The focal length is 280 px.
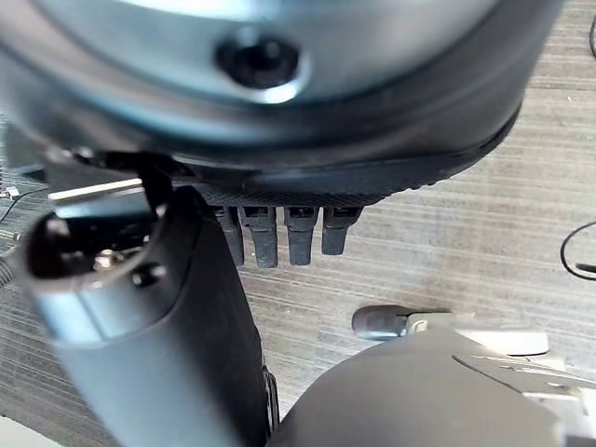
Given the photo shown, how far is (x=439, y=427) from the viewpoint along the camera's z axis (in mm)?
73

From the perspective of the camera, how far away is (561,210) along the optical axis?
0.544 metres

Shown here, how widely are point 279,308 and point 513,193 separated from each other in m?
0.574

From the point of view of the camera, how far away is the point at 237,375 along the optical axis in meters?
0.062

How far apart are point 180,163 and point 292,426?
7.5 cm

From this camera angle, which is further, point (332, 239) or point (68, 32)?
point (332, 239)

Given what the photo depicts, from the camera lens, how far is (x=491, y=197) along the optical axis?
0.580 meters

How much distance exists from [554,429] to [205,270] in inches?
4.10

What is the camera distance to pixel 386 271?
633 millimetres

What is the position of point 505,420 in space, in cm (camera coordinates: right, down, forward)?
(5.9, 5.2, 7.8)

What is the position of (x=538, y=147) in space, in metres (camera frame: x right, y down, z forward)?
(0.489, -0.175, 0.561)

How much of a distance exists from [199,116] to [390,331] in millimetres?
614

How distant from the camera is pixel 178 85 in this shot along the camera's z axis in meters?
0.046

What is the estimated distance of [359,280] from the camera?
2.130 feet

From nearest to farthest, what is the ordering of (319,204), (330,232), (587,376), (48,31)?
1. (48,31)
2. (319,204)
3. (330,232)
4. (587,376)

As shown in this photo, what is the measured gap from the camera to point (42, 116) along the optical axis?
0.156 ft

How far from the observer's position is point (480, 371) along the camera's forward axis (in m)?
0.116

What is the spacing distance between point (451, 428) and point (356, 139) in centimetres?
7.7

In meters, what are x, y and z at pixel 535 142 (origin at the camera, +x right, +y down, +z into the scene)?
(0.485, -0.187, 0.563)

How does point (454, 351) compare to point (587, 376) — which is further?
point (587, 376)

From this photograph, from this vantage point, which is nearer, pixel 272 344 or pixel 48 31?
pixel 48 31

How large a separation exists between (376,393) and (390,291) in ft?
1.891

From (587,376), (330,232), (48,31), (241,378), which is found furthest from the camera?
(587,376)
